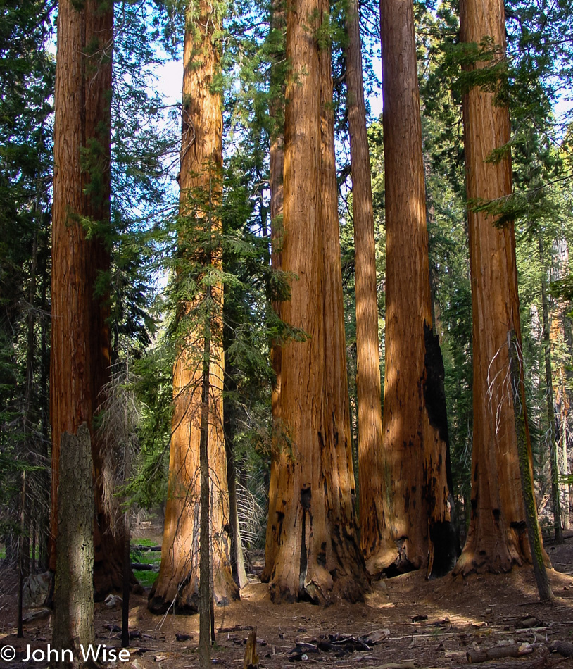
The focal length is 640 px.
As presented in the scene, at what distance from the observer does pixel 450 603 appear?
9.98 metres

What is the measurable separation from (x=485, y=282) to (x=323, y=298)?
301 centimetres

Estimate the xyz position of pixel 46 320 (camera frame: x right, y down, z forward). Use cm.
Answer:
(-553, -33, 1476)

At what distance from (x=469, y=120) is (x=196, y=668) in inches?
381

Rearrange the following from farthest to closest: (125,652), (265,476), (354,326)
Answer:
(354,326) → (265,476) → (125,652)

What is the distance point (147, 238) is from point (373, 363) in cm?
945

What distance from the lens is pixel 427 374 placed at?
13516mm

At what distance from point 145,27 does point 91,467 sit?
40.5 feet

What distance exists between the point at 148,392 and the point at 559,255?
984 inches

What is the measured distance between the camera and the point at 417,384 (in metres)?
13.6

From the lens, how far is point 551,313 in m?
27.7

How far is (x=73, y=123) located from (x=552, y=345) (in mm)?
17929

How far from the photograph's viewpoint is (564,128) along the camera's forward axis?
7.81 metres

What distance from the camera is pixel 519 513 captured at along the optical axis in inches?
393

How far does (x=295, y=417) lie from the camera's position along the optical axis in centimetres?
1023

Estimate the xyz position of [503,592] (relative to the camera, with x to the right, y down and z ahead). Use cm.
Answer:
(321, 381, 948)

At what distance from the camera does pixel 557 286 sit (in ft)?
22.4

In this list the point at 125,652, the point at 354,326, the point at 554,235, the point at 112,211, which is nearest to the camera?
the point at 125,652

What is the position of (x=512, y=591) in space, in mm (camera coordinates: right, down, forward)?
(3320, 3786, 9445)

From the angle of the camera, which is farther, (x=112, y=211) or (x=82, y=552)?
(x=112, y=211)

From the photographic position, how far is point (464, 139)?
11883 mm

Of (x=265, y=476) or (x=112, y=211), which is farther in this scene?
(x=265, y=476)
